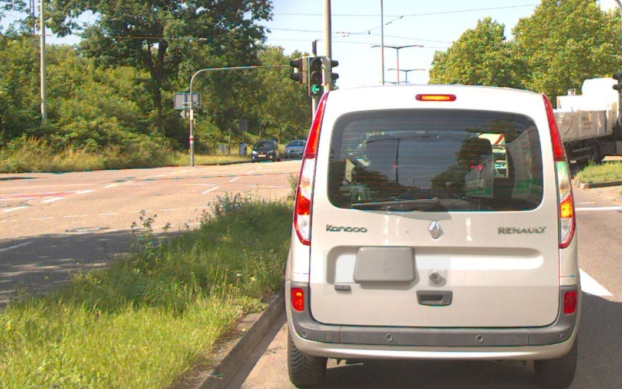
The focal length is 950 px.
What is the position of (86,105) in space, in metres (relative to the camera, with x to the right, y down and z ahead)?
(-12.00, -4.61, 52.56)

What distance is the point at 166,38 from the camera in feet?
220

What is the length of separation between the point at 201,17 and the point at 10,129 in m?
25.8

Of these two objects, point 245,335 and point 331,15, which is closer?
point 245,335

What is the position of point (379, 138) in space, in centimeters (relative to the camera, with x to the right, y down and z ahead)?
(51, -39, 709)

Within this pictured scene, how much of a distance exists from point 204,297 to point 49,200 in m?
20.7

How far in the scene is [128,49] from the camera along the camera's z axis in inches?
2894

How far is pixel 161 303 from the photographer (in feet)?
23.9

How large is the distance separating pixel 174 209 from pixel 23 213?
3776 millimetres

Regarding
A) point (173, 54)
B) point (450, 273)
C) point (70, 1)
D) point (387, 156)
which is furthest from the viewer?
point (173, 54)

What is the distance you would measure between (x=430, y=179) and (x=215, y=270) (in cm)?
354

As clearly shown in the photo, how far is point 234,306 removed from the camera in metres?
6.94

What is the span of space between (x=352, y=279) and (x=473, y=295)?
68 centimetres

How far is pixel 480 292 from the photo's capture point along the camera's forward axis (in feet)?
17.2

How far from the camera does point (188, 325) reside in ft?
21.3

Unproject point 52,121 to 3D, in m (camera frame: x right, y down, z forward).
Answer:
(-13.81, -3.80, 52.59)

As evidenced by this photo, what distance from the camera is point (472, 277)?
528cm

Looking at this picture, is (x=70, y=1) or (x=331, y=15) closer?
(x=331, y=15)

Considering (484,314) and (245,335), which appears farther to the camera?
(245,335)

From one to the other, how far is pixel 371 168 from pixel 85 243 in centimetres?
988

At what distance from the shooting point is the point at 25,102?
174 feet

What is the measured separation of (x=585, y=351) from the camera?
5263mm

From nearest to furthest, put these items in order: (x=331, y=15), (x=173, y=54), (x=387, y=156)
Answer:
(x=387, y=156) → (x=331, y=15) → (x=173, y=54)
